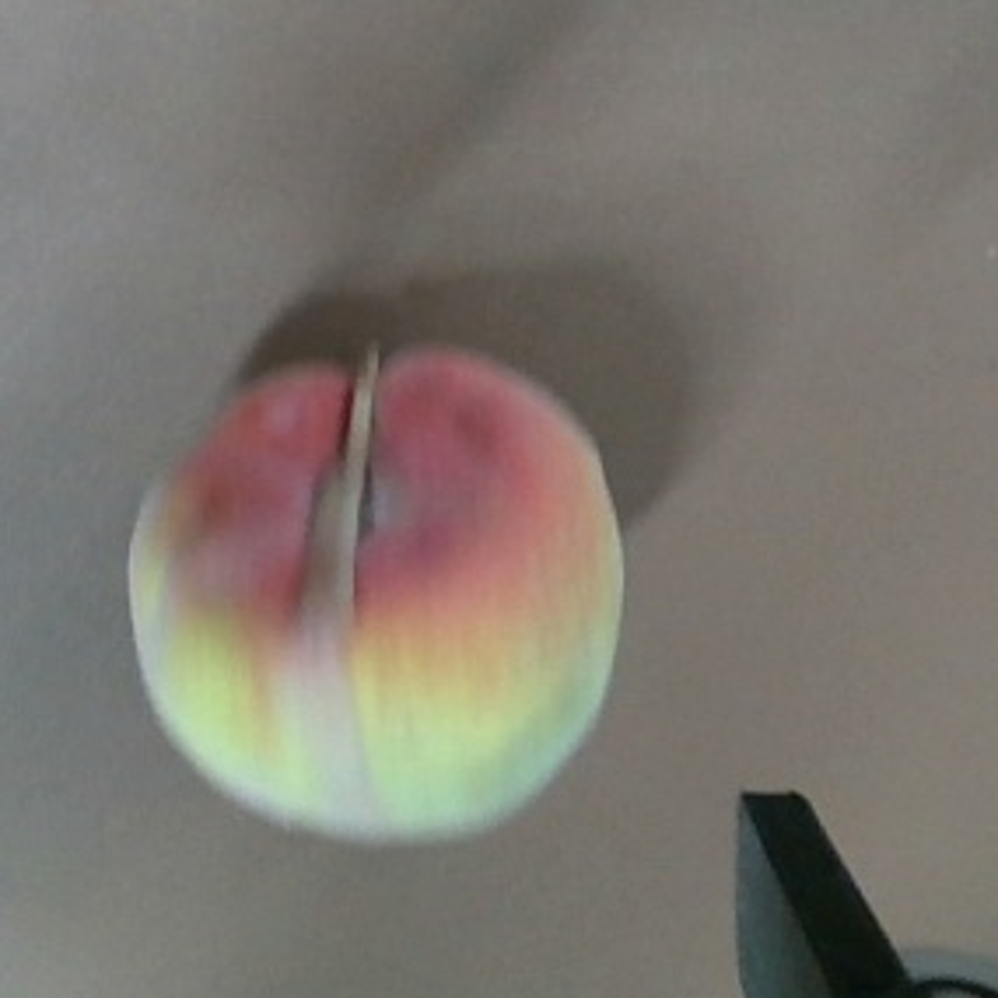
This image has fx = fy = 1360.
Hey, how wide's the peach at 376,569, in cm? Around 7.2 centimetres
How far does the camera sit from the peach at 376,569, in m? Around 0.183 metres
